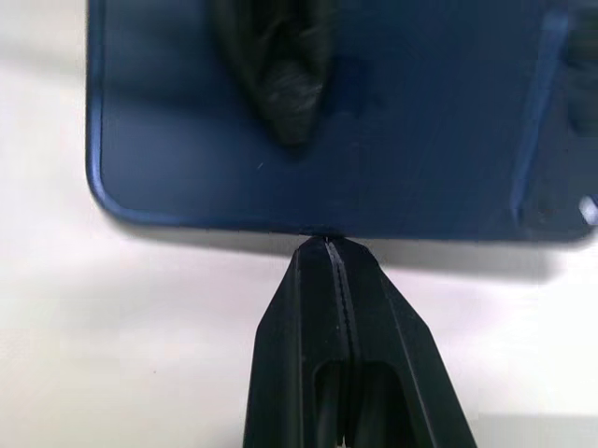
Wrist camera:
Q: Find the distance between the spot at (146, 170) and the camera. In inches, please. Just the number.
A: 3
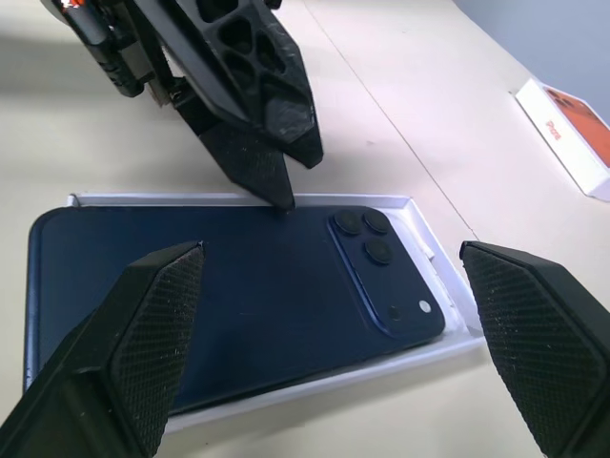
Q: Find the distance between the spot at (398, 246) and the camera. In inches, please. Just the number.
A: 8
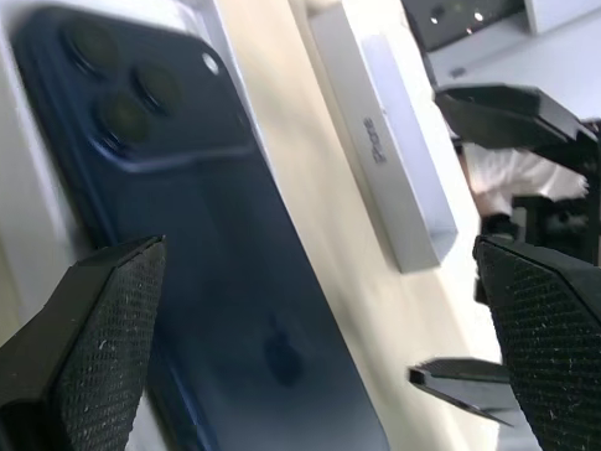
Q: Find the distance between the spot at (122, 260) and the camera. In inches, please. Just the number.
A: 3
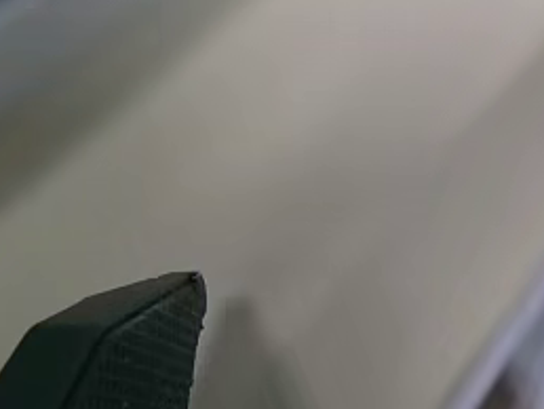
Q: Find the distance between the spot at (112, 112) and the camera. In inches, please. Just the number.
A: 5
